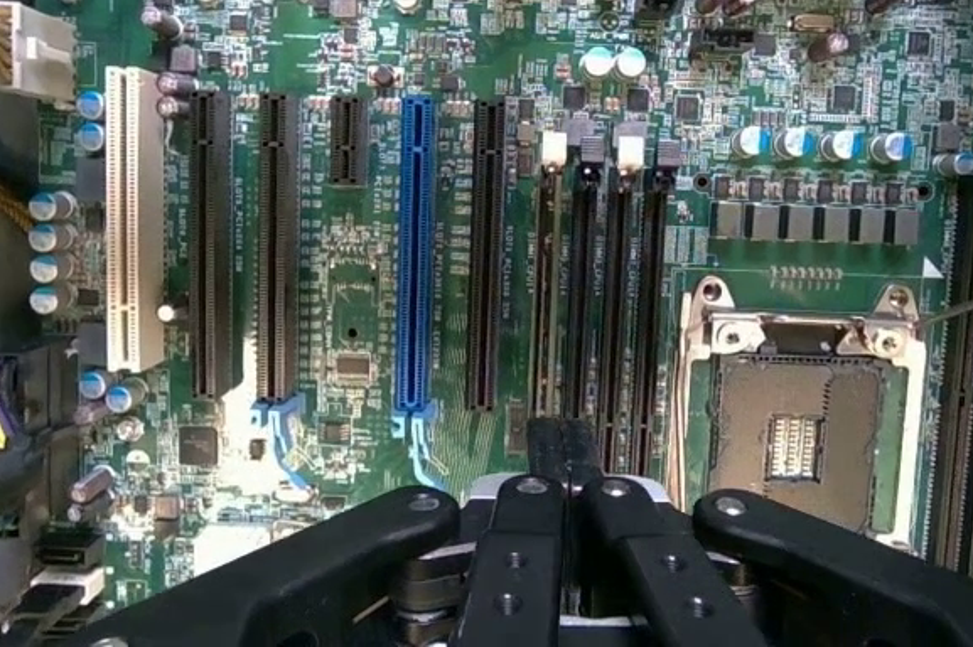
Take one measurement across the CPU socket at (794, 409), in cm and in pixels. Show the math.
Actual span ≈ 7.7 cm
Edge pixels: (672, 404), (921, 416)
Span in pixels = √((921 - 672)² + (416 - 404)²) = 249 px
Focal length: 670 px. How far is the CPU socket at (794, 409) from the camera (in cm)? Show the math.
Distance = focal length · actual span / span in pixels = 670 · 7.7 / 249 = 20.7 cm
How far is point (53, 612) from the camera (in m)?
0.190
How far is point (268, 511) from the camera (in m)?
0.204
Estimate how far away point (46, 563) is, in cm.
19.9
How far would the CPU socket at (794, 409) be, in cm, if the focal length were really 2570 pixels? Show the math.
Distance = focal length · actual span / span in pixels = 2570 · 7.7 / 249 = 79.5 cm
